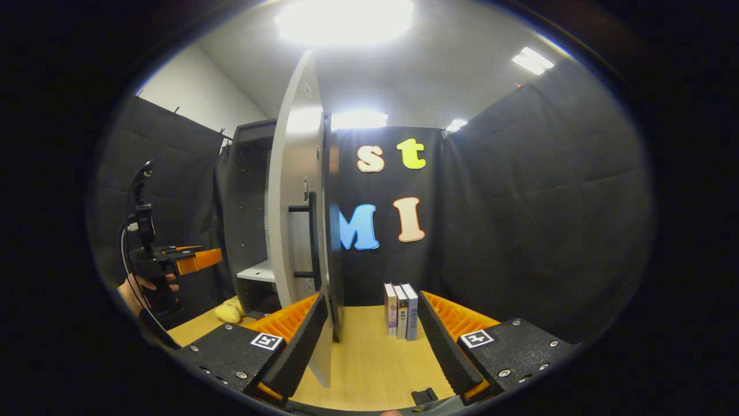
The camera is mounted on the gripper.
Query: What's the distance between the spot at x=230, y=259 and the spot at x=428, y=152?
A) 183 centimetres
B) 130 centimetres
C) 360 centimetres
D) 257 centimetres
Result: B
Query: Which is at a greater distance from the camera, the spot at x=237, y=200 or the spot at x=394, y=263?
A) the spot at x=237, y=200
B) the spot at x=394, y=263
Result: B
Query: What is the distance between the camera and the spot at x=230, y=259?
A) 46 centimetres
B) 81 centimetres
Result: A
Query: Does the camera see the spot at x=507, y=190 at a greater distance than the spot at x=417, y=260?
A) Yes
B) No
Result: B
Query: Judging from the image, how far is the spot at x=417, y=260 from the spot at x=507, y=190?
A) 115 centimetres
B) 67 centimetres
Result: B
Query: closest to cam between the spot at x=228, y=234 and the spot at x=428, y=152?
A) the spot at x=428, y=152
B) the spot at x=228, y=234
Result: B
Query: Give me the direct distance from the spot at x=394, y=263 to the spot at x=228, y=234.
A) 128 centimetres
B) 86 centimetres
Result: B
